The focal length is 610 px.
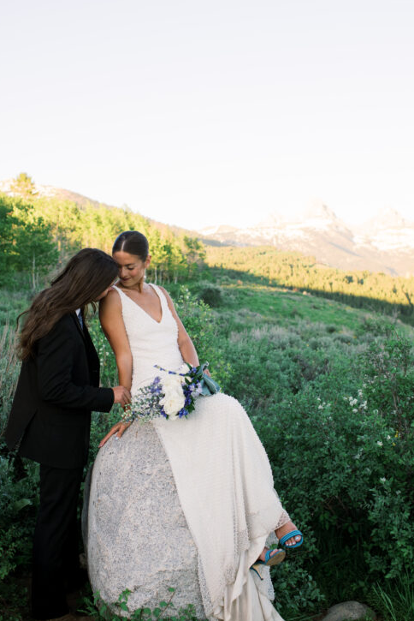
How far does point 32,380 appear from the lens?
4.27 m

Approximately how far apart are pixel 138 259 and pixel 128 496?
65.7 inches

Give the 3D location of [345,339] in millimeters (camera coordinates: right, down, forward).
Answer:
(6409, 1352, 27966)

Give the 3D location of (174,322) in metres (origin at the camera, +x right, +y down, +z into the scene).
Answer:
(-0.26, 0.09, 4.79)

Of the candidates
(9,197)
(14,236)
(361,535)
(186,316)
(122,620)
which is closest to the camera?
(122,620)

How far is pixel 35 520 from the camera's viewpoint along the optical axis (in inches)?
206

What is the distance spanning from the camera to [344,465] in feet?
17.0

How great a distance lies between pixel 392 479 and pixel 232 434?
1777 millimetres

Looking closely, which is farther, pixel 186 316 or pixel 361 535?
pixel 186 316

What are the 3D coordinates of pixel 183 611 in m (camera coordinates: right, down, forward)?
(-0.15, 1.89, 3.84)

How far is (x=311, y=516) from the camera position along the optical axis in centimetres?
542

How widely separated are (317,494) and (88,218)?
233 feet

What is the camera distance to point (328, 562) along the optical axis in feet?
17.4

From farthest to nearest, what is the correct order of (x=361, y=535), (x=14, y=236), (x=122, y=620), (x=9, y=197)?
(x=9, y=197)
(x=14, y=236)
(x=361, y=535)
(x=122, y=620)

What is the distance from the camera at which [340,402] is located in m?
5.79

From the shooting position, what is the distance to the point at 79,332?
14.3ft

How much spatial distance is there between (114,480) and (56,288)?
54.5 inches

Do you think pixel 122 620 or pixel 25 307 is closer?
pixel 122 620

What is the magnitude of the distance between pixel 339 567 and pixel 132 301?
2983 millimetres

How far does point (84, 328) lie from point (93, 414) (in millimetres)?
2557

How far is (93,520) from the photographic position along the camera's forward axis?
4298 millimetres

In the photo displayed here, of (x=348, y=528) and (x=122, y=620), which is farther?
(x=348, y=528)

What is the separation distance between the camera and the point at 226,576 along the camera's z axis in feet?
12.7
